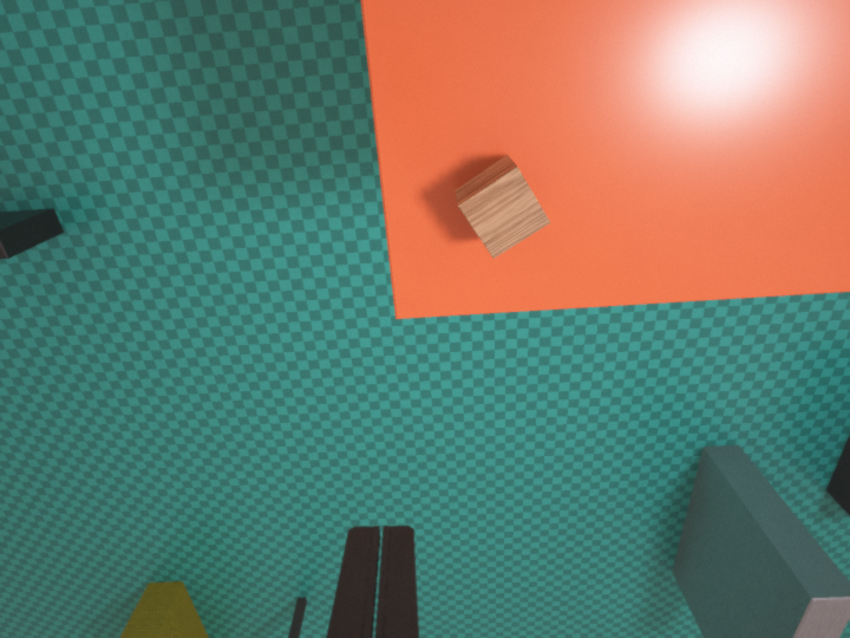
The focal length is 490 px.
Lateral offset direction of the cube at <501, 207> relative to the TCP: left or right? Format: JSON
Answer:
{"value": "right"}
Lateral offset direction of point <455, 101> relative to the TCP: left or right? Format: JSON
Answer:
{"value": "right"}
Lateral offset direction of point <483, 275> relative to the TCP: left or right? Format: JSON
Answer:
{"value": "right"}
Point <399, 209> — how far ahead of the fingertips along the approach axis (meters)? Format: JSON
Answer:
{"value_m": 0.351}
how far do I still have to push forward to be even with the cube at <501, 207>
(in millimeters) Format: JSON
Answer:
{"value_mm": 296}
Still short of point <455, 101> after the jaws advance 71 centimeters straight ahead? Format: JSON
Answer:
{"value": false}
